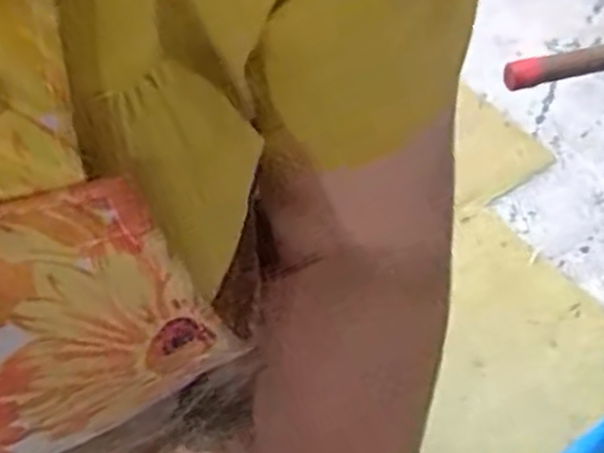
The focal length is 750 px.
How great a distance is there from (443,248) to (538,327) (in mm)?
1232

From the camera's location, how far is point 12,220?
0.158 meters

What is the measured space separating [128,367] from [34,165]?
6.3cm

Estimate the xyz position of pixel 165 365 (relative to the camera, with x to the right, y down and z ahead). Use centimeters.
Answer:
(-3.6, 3.8, 20.0)

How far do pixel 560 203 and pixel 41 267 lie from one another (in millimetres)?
1613

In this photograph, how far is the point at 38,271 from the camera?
0.556ft

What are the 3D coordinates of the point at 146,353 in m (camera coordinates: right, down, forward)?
(-0.040, 0.033, 0.193)

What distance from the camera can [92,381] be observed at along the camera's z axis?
7.63 inches

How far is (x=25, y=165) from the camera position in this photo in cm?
15.4

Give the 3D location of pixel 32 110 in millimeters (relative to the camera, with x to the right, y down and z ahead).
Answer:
(-52, -22, 150)

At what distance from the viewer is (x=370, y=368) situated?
313 millimetres

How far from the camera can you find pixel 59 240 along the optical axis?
16.3 centimetres

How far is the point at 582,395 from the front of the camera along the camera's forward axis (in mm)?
1350

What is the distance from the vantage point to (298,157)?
24.2cm

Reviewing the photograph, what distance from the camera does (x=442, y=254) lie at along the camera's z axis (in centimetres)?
31.1
